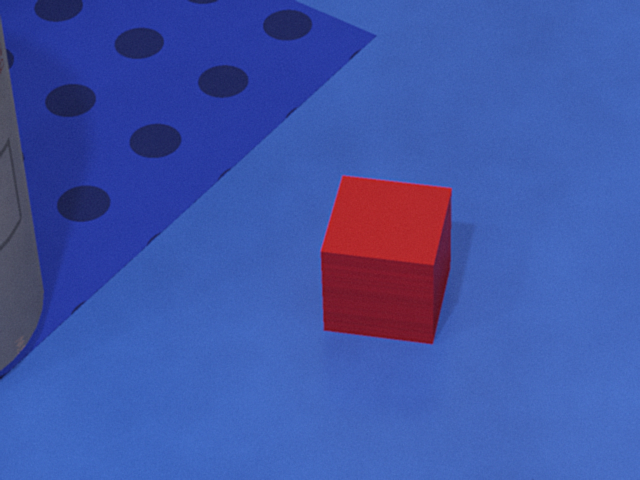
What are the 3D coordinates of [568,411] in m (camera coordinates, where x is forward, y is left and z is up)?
(0.627, -0.067, -0.047)

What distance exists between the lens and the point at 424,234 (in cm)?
63.4

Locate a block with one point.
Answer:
[386,259]

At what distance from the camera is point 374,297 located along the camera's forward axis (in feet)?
2.094

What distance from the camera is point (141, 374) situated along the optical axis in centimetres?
64.2

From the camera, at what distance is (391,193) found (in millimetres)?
646

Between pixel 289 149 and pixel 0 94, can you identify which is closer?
pixel 0 94

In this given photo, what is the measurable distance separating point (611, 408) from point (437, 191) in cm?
7.8

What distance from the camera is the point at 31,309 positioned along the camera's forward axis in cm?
64.1

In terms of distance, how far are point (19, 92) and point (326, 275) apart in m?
0.147

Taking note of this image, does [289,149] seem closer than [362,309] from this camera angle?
No

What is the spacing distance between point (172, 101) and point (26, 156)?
0.050 m

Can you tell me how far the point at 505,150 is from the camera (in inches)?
27.74

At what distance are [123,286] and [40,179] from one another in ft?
0.178

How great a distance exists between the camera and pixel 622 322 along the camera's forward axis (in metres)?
0.651

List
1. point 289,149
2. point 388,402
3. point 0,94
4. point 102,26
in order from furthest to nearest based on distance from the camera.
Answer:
point 102,26
point 289,149
point 388,402
point 0,94

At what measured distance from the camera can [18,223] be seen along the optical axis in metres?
0.619

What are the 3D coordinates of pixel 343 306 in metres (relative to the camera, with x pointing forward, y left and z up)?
(0.643, -0.007, -0.019)
